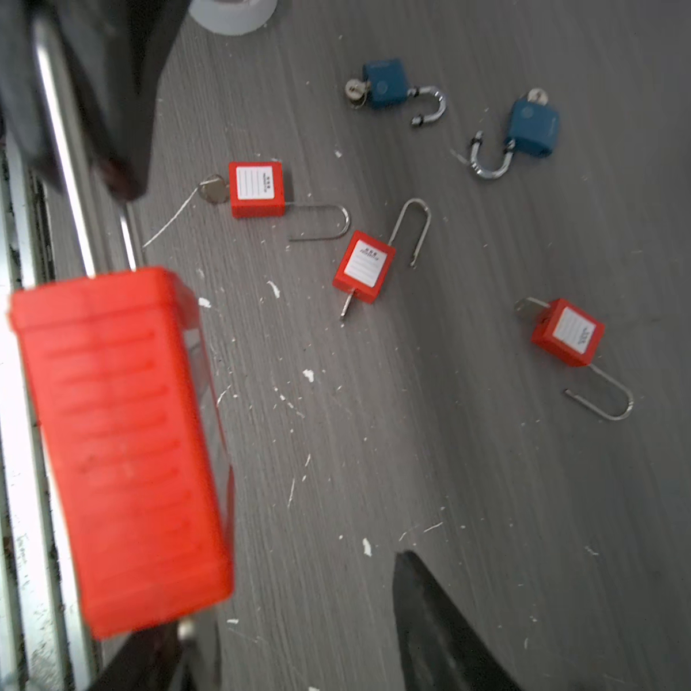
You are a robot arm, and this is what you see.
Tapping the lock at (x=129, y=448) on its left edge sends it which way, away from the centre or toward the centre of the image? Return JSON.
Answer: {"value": "toward the centre"}
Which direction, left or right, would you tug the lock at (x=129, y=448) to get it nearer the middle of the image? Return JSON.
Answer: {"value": "right"}
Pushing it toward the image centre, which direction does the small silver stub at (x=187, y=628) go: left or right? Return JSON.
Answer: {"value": "right"}
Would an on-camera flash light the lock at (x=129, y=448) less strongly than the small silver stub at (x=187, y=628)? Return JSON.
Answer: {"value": "no"}
